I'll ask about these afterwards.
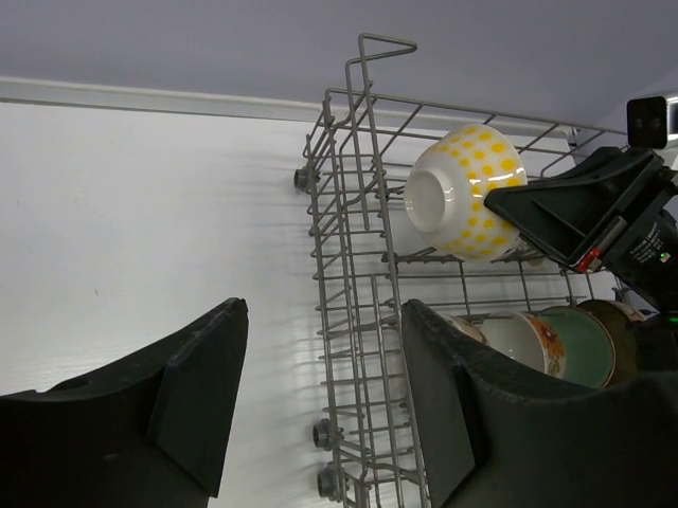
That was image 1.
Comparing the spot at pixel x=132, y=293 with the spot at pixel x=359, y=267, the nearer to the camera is the spot at pixel x=132, y=293.
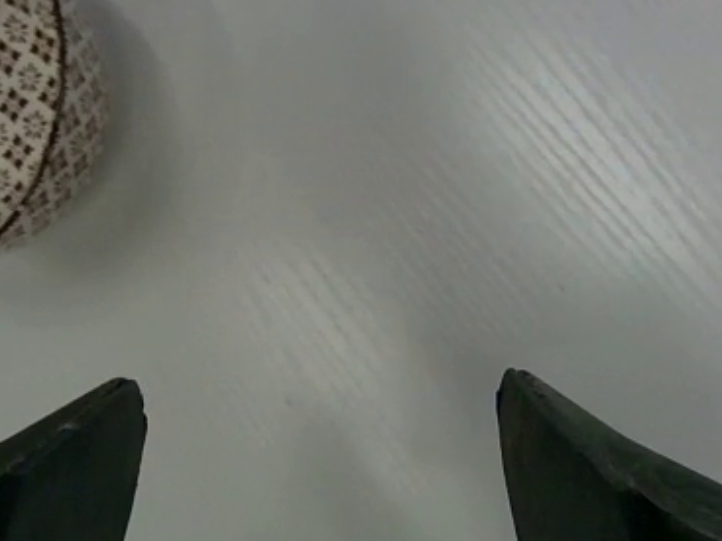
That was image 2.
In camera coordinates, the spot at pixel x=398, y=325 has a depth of 23.7 centimeters.
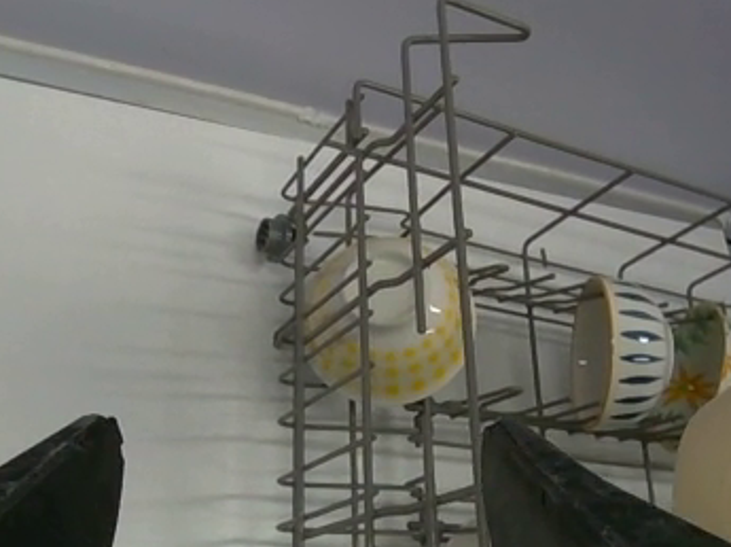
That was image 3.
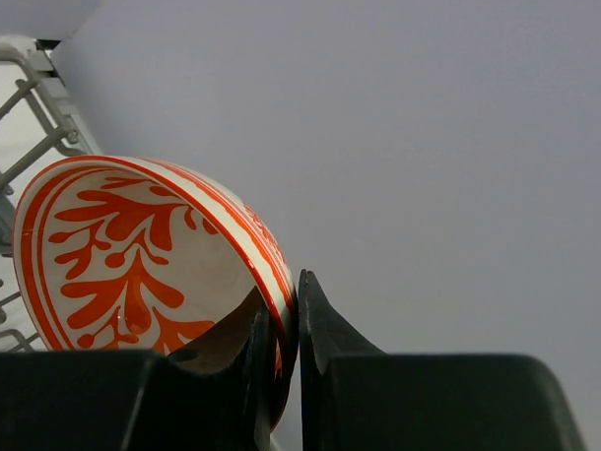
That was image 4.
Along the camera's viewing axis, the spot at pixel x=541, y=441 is 2.9 centimeters out.
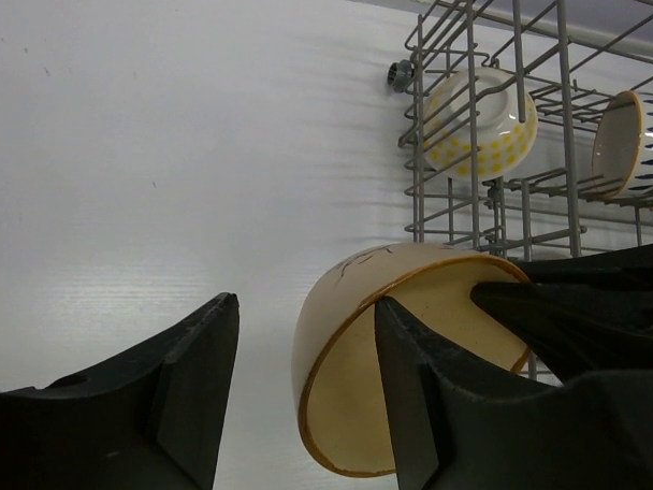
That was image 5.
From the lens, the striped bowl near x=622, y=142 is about 44.0 centimeters away.
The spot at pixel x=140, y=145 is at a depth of 41.4 centimeters.
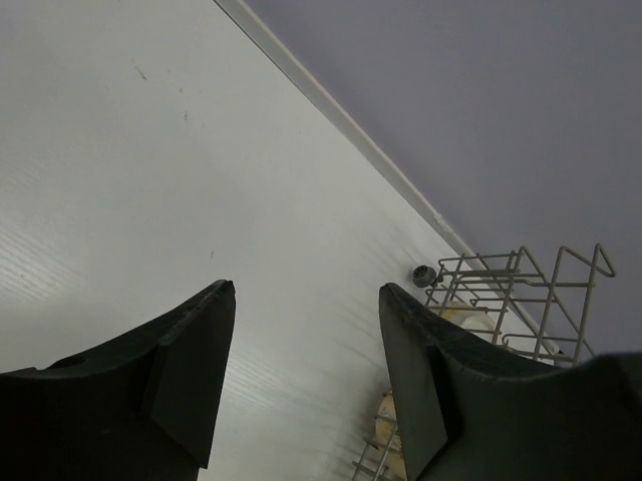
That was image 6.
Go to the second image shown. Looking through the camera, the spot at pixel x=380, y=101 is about 24.1 centimeters away.
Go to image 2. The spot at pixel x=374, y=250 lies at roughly 24.0 centimeters from the camera.
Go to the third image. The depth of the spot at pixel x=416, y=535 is 56.6 centimeters.
